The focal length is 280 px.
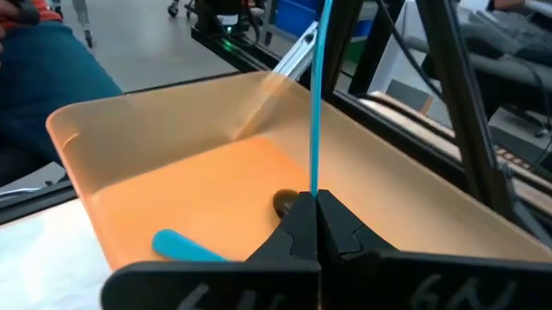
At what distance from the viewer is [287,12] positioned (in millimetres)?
1825

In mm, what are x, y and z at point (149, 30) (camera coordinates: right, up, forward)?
(-1089, 1074, 2437)

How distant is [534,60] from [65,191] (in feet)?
2.38

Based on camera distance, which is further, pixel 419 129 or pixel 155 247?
pixel 419 129

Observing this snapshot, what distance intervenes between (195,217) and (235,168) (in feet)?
0.20

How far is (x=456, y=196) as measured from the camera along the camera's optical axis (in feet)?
0.65

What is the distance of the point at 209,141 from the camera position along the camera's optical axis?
0.26 meters

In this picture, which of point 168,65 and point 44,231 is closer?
point 44,231

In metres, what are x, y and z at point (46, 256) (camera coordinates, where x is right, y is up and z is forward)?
(-0.141, -0.062, 0.172)

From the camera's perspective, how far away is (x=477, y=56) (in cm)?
47.6

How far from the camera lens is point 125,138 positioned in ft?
0.66

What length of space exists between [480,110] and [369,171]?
0.323 feet

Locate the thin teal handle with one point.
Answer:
[319,95]

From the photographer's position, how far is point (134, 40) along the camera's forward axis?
2211 millimetres

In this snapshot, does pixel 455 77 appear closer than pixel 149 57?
Yes

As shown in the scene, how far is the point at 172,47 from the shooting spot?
2.26 meters

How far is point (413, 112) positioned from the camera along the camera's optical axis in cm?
38.6

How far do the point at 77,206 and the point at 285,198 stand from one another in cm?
15.3
